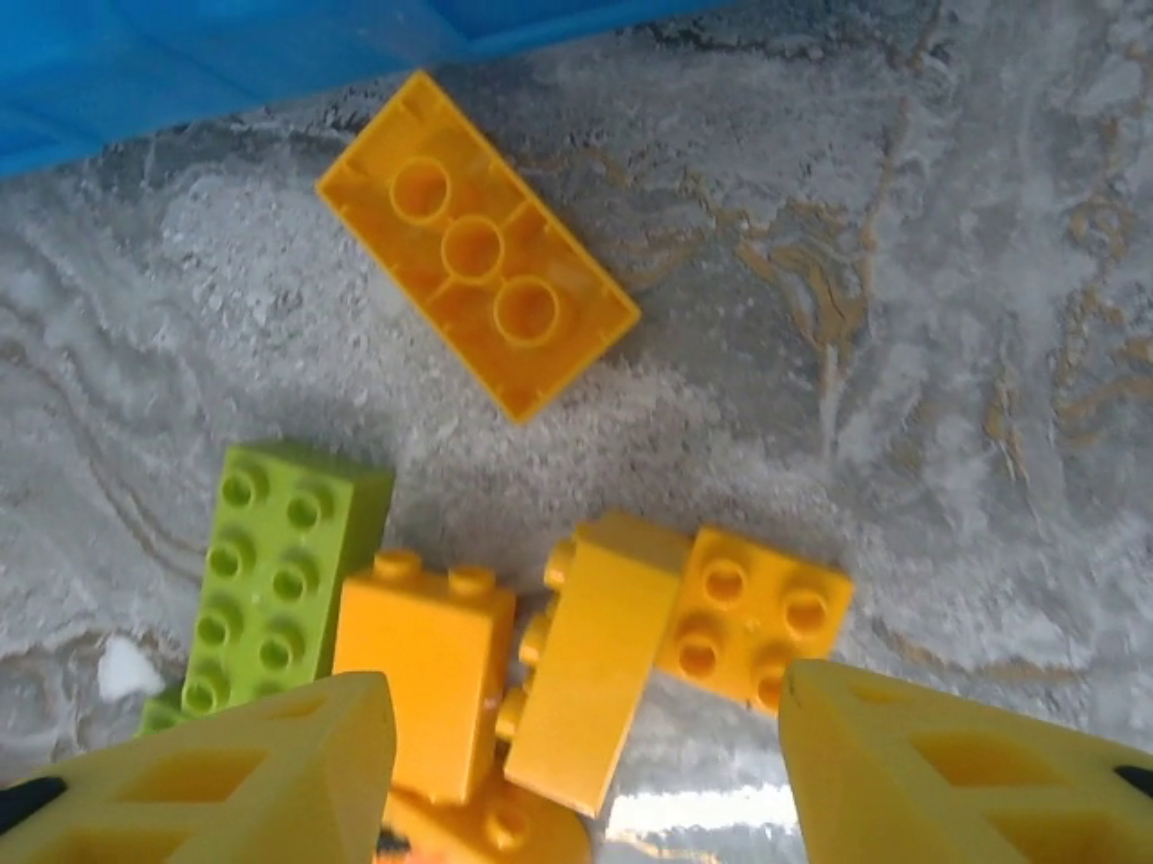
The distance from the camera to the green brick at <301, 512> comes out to 0.15 meters.
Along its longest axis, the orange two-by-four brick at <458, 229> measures 0.06 meters.
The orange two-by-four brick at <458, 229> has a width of 0.03 meters.
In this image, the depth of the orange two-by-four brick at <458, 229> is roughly 0.13 meters.
